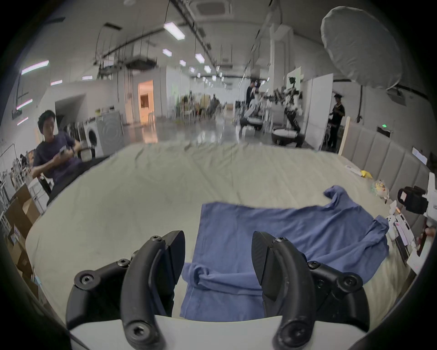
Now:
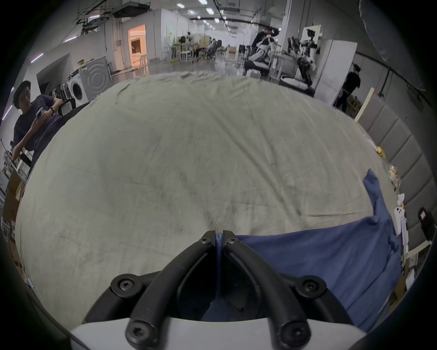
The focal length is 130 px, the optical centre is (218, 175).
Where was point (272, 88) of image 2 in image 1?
[255, 151]
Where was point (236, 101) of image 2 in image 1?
[224, 171]
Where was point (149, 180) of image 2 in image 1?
[164, 229]
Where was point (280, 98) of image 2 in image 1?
[262, 160]
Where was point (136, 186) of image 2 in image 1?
[155, 232]
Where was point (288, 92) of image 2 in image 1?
[270, 151]
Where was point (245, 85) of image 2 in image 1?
[233, 153]
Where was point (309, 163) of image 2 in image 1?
[277, 212]
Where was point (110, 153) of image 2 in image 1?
[134, 208]
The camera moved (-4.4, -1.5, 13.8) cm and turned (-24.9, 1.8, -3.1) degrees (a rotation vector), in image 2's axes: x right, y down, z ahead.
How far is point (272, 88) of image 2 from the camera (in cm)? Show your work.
Same point in image 1: (255, 151)
Lens distortion: too large to triangulate
Depth by eye ≈ 57.6 cm
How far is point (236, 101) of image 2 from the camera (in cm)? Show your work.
Same point in image 1: (224, 171)
Lens distortion: too large to triangulate
Depth by eye ≈ 39.4 cm
